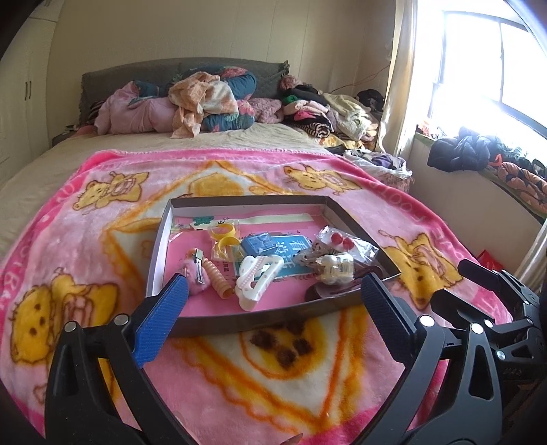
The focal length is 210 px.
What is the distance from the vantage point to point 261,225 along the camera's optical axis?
1.182 ft

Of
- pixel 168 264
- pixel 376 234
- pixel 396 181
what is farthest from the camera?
pixel 396 181

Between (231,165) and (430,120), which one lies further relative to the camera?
(430,120)

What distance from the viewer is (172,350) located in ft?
0.524

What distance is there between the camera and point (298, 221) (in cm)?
38.6

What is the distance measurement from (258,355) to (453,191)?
1.728 meters

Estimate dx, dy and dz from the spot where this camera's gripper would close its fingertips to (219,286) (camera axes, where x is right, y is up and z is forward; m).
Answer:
(-0.059, -0.041, 0.089)

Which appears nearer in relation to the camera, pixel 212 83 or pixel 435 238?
pixel 435 238

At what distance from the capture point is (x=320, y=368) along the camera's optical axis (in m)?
0.169

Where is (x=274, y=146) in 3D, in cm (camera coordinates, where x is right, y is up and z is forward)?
(0.8, 32.9, 93.1)

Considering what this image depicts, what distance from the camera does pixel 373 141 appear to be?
65.01 inches

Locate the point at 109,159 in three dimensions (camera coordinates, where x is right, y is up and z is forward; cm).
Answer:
(-56.5, 20.2, 54.4)

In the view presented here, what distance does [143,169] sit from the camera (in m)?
0.500

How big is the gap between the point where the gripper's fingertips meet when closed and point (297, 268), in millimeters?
157

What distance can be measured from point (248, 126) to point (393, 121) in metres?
1.291

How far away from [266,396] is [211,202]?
30.1cm

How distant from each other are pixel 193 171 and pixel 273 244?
1.200ft

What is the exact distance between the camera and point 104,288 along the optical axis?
0.192 metres

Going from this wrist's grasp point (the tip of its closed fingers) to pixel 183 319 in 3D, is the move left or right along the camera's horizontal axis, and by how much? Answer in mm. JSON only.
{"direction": "left", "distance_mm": 78}

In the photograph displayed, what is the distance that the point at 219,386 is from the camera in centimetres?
14.1

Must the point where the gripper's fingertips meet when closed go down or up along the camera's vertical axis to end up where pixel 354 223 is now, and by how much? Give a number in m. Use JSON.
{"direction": "up", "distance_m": 0.026}

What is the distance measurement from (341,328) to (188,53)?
94.69 inches

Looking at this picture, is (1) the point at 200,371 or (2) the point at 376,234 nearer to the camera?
(1) the point at 200,371

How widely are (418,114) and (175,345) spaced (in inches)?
85.18

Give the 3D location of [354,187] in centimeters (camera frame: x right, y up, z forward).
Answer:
(23.9, 9.1, 58.1)

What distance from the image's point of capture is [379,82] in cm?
163.8

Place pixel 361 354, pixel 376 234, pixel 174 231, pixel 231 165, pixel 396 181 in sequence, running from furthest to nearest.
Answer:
pixel 396 181, pixel 231 165, pixel 376 234, pixel 174 231, pixel 361 354
